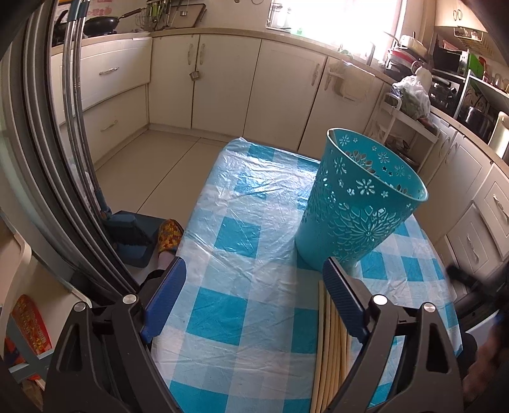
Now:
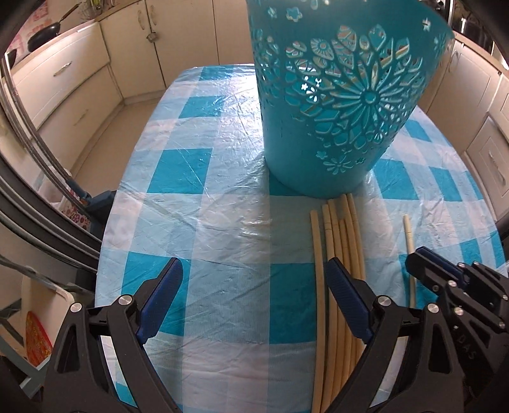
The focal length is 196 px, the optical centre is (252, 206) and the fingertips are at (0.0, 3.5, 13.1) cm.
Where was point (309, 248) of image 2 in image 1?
[316, 302]
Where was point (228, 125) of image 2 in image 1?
[271, 210]
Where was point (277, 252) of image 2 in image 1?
[299, 301]
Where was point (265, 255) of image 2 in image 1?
[292, 302]
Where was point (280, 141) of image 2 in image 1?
[314, 239]
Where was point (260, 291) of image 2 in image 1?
[288, 322]
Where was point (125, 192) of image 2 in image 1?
[194, 241]
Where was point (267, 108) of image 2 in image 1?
[313, 220]
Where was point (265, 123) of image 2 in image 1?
[306, 225]
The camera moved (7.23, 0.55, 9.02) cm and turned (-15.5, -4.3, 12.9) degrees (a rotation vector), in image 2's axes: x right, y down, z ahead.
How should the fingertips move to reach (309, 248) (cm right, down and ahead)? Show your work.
Match in image 1: (316, 302)
Lens distortion: too large to triangulate
Depth by eye ≈ 13.7 cm
Right of the camera ≈ 4.2 cm
Down from the camera ≈ 3.1 cm
Offset = (right, down, depth) - fingertips = (4.2, 3.1, 13.7) - (0.0, 3.5, 13.1) = (4.2, -0.4, 0.6) cm
Would closing now pinch that exact spot? maybe
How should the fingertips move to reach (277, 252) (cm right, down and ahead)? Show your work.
Match in image 1: (299, 301)
Lens distortion: too large to triangulate
Depth by eye ≈ 13.6 cm
Right of the camera = (x - centre x) × depth / focal length = (277 - 252) × 13.6 / 196 = 1.7 cm
Down from the camera = (y - centre y) × depth / focal length = (252 - 206) × 13.6 / 196 = 3.2 cm
Offset = (right, down, depth) - fingertips = (1.7, 3.2, 13.6) - (0.0, 3.5, 13.1) = (1.7, -0.3, 0.5) cm
Would closing now pinch that exact spot? maybe
